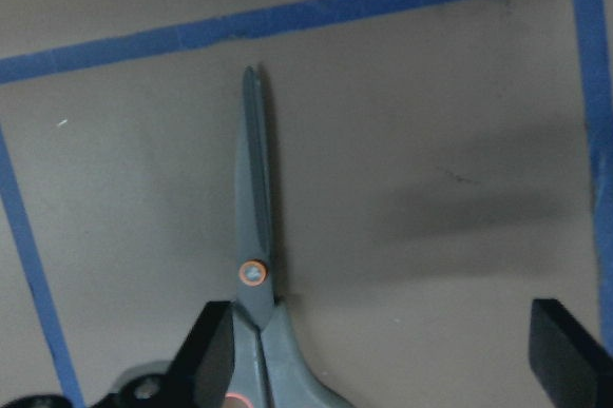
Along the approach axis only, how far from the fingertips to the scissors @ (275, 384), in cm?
3.8
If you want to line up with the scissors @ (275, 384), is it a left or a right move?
left
